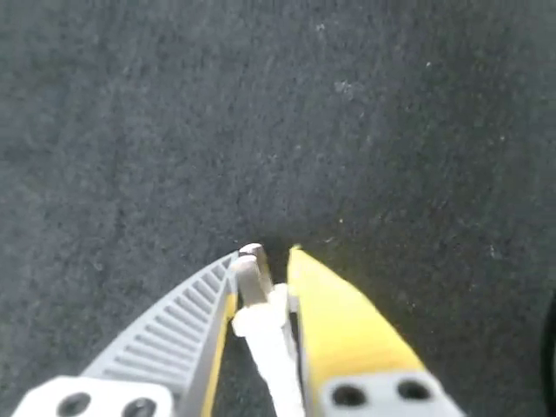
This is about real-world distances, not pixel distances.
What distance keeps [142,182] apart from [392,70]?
0.269 ft

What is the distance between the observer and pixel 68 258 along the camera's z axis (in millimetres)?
118

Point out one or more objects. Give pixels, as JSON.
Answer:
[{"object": "white two-prong plug", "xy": [261, 321]}]

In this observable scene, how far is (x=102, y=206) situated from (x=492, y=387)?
13.9 centimetres

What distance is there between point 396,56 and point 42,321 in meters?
0.133

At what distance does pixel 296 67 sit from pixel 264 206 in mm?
42

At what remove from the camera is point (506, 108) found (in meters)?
0.123

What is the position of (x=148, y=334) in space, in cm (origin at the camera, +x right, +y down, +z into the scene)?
(-2.7, 3.0, 9.1)

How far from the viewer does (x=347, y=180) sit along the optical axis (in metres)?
0.122

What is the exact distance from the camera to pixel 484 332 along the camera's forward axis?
130 mm

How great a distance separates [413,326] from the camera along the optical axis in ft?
0.421

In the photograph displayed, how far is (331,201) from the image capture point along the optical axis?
0.122m

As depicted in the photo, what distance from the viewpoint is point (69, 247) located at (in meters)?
0.117

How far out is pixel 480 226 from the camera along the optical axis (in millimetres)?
126

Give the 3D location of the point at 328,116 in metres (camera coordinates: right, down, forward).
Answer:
(0.018, -0.026, 0.119)
